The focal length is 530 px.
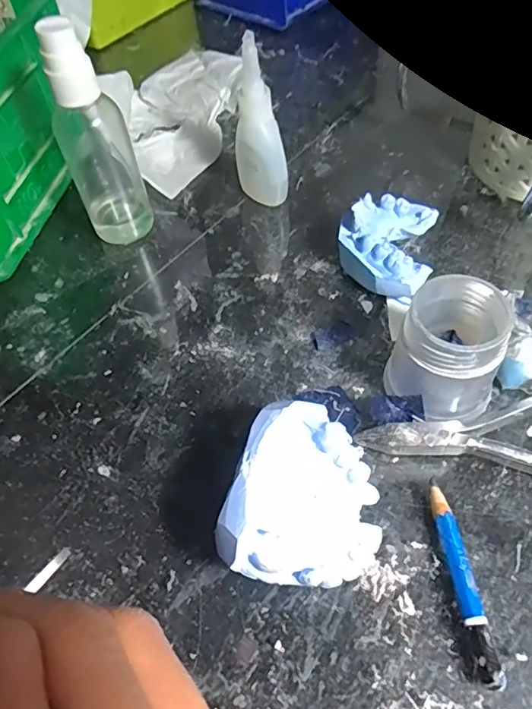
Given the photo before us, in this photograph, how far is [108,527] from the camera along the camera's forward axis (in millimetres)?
208

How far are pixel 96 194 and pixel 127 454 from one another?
155mm

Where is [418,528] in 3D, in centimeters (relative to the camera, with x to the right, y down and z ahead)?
(5.7, 6.5, 19.7)

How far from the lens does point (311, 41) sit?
1.379ft

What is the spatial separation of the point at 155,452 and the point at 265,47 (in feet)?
1.15

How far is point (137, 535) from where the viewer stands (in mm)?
205

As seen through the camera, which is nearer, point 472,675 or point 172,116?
point 472,675

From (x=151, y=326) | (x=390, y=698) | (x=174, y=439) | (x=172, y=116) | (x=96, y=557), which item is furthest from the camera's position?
(x=172, y=116)

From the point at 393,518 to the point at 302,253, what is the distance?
147mm

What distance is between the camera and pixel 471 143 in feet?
1.02

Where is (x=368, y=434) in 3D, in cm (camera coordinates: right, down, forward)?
(4.1, 3.3, 21.3)

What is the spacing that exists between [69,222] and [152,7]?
0.27 metres

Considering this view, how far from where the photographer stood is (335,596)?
0.613 ft

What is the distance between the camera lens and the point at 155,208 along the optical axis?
1.008 feet

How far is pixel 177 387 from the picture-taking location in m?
0.24

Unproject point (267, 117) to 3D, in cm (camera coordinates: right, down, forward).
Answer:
(0.1, -12.4, 27.3)

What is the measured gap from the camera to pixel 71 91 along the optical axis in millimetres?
233

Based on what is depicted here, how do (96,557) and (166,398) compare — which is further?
(166,398)

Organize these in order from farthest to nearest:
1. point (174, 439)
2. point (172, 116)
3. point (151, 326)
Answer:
point (172, 116) > point (151, 326) > point (174, 439)

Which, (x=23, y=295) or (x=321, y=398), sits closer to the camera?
(x=321, y=398)

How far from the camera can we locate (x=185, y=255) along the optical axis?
0.29 m

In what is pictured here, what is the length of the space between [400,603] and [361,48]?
0.39m

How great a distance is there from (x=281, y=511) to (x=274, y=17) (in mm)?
412
